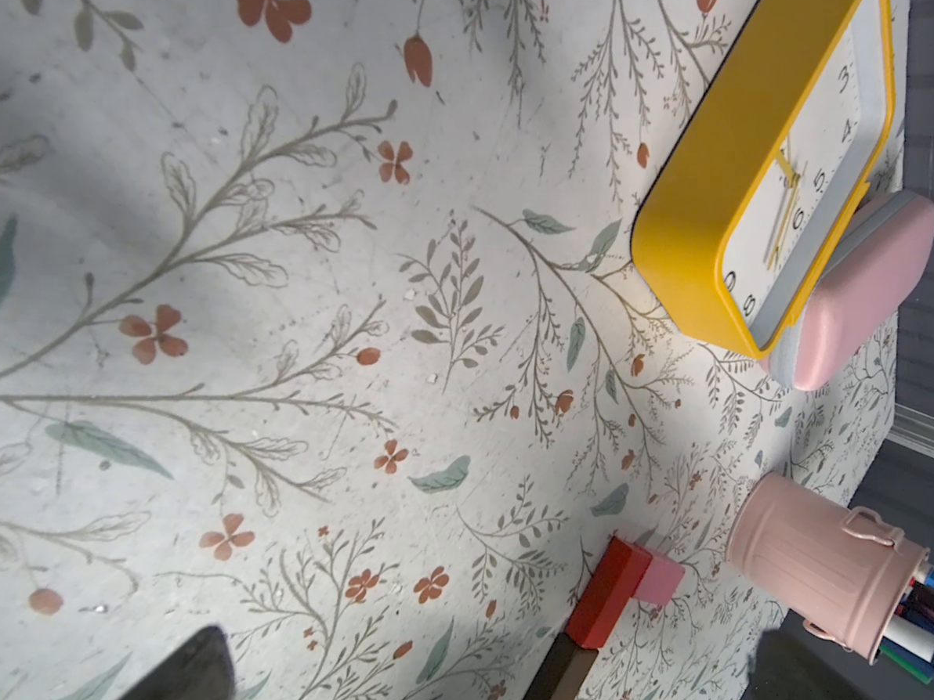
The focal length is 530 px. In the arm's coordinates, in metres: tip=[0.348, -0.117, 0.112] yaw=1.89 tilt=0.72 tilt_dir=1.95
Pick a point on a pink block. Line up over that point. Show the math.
Pink block: pixel (664, 577)
Going straight down, the gripper lands at: (293, 436)
Offset right in the picture ≈ 0.203 m
Offset up in the picture ≈ -0.174 m
Picture right, in the arm's axes = (cos(yaw), sin(yaw)) = (cos(1.89), sin(1.89)) = (-0.314, 0.949)
Picture up, in the arm's axes = (-sin(yaw), cos(yaw)) = (-0.949, -0.314)
Move = offset right · picture right + offset up · picture up = 0.203 · (-0.314, 0.949) + (-0.174) · (-0.949, -0.314) = (0.101, 0.247) m
Goal = tip + move = (0.348, -0.117) + (0.101, 0.247) = (0.449, 0.130) m
Distance to move = √(0.101² + 0.247²) = 0.267 m
Already lined up (within 0.02 m)? 0.267 ≥ 0.02, so no
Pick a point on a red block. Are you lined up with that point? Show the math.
Red block: pixel (607, 591)
Going straight down, the gripper lands at: (293, 436)
Offset right in the picture ≈ 0.151 m
Offset up in the picture ≈ -0.153 m
Picture right, in the arm's axes = (cos(yaw), sin(yaw)) = (cos(1.89), sin(1.89)) = (-0.314, 0.949)
Picture up, in the arm's axes = (-sin(yaw), cos(yaw)) = (-0.949, -0.314)
Move = offset right · picture right + offset up · picture up = 0.151 · (-0.314, 0.949) + (-0.153) · (-0.949, -0.314) = (0.098, 0.191) m
Goal = tip + move = (0.348, -0.117) + (0.098, 0.191) = (0.446, 0.074) m
Distance to move = √(0.098² + 0.191²) = 0.215 m
Lined up (within 0.02 m)? 0.215 ≥ 0.02, so no
